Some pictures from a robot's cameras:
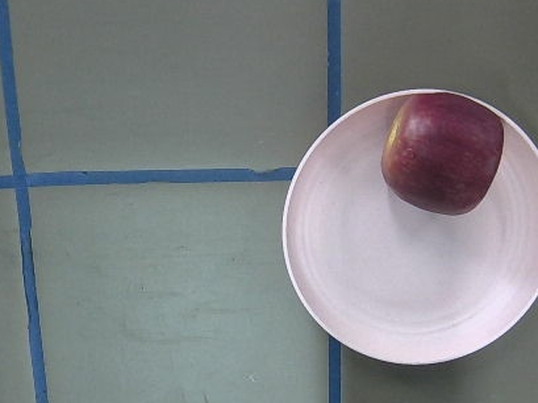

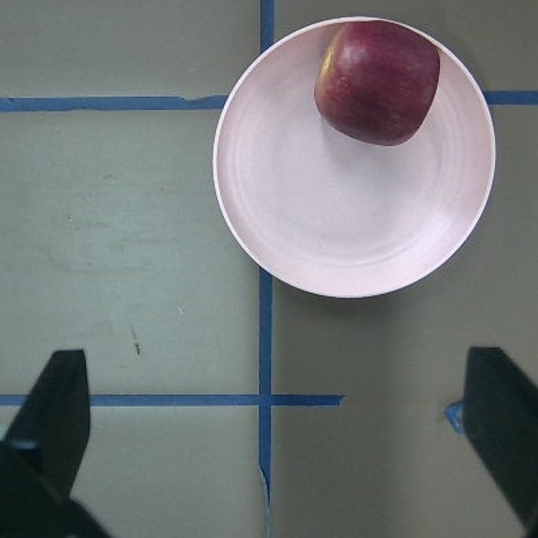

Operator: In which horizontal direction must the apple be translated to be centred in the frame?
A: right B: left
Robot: B: left
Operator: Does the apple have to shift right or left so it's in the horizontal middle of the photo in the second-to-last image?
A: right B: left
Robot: B: left
